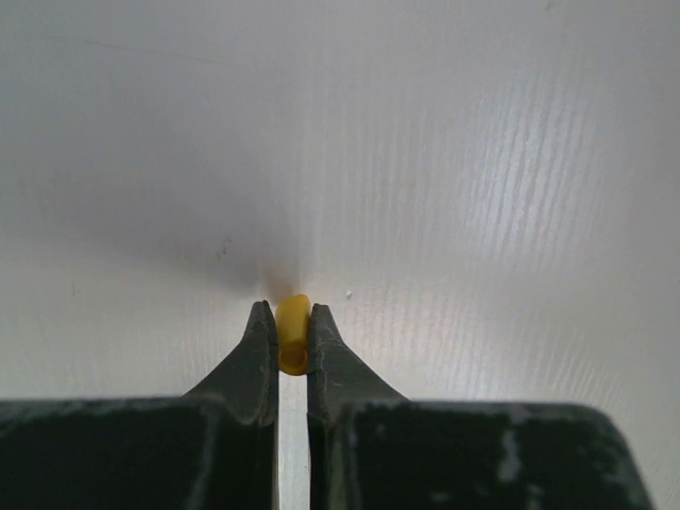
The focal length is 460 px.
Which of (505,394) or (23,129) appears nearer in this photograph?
(23,129)

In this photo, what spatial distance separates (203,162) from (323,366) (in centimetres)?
6.9

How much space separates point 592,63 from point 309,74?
94 mm

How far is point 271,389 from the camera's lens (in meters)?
0.08

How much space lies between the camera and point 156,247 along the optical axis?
0.13m

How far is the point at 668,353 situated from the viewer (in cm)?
24.5

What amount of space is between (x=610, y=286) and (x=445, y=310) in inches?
3.15

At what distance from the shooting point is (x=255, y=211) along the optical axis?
13.8 centimetres

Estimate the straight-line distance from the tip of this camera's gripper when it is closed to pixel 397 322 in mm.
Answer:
46

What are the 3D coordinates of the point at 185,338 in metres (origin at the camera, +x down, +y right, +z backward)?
(0.028, -0.052, -0.150)

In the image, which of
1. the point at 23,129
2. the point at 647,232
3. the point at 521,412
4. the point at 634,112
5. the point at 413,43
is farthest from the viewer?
the point at 647,232

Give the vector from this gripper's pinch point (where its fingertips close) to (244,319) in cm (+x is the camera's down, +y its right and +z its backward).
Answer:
(0.4, -1.8, -0.5)

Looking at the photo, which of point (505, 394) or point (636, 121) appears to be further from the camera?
point (505, 394)

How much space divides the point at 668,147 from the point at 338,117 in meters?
0.13

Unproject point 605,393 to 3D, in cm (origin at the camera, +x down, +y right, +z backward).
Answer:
(7.1, 13.5, -24.4)

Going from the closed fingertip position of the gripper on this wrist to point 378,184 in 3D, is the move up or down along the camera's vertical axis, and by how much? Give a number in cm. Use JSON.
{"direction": "up", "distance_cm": 4.1}

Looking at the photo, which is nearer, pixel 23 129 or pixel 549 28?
pixel 23 129

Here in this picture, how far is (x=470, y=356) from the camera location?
199 millimetres

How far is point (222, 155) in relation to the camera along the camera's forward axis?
12.7 centimetres

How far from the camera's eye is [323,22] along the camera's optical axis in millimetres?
120

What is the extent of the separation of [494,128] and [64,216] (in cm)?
13.3

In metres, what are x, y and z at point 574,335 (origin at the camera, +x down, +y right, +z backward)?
(0.036, 0.105, -0.214)

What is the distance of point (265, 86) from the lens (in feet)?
0.40

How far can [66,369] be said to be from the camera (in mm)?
140

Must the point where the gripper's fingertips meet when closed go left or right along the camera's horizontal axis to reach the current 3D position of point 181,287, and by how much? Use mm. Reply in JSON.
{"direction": "left", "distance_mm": 36}

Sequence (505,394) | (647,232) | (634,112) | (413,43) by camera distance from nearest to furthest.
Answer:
(413,43)
(634,112)
(647,232)
(505,394)

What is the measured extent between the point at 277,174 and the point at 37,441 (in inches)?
4.35
